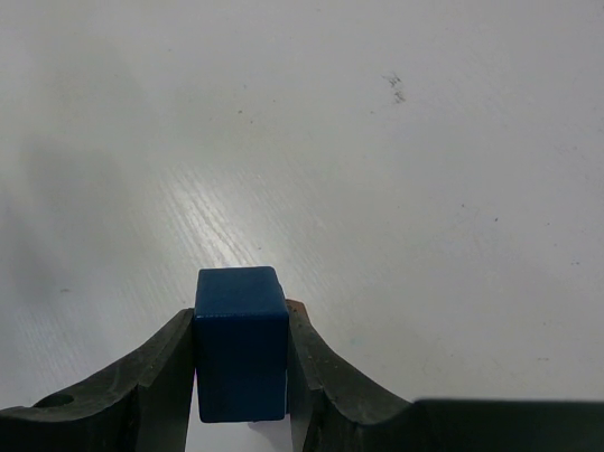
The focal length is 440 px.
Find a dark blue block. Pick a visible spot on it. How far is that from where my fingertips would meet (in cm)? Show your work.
Where the fingertips would meet: at (241, 321), depth ≈ 14.9 cm
Dark blue block: at (240, 310), depth ≈ 13.6 cm
Ahead = object depth - fingertip depth = 13.6 - 14.9 = -1.3 cm
Right of the fingertips ≈ 0.0 cm
Down from the fingertips ≈ -0.5 cm
Straight-line distance = √(ahead² + right² + down²) = √((-1.3)² + 0.0² + (-0.5)²) = 1.4 cm
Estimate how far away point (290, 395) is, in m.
0.127
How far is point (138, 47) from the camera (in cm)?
35.8
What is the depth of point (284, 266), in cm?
28.5
